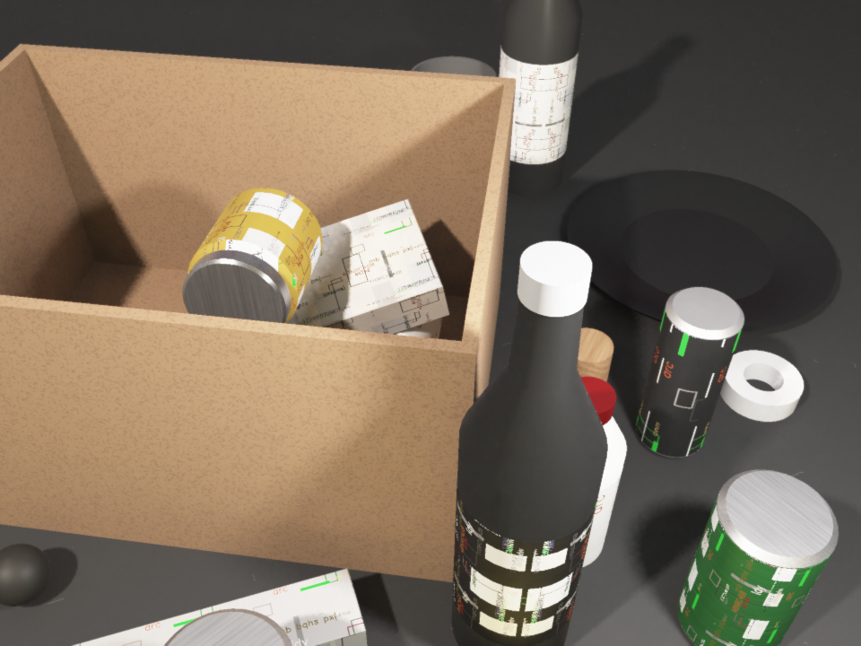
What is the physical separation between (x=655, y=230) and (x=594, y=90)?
0.30 m

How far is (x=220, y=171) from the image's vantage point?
74.4cm

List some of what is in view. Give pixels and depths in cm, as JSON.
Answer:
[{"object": "can", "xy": [688, 370], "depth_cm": 60.0}, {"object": "plate", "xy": [703, 245], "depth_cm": 85.8}]

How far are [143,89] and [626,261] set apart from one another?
463mm

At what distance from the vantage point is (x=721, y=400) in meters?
0.71

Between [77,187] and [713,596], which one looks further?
[77,187]

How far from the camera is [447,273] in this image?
0.79 meters

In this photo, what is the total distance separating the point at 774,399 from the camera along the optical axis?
2.254 feet

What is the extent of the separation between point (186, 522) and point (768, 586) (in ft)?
1.21

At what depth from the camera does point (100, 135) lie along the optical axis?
73.7 centimetres

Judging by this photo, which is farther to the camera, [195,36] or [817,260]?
[195,36]

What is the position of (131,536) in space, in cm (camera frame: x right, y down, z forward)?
(-21.0, 15.0, 60.7)

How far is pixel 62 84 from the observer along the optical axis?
0.71m

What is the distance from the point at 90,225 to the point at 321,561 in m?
0.41

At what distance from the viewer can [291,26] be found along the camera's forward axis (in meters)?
1.24

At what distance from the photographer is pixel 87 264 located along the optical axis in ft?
2.70

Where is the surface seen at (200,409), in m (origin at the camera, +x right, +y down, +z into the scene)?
(-0.133, 0.050, 0.500)

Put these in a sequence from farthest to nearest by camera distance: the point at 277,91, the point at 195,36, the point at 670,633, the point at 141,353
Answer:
the point at 195,36
the point at 277,91
the point at 670,633
the point at 141,353
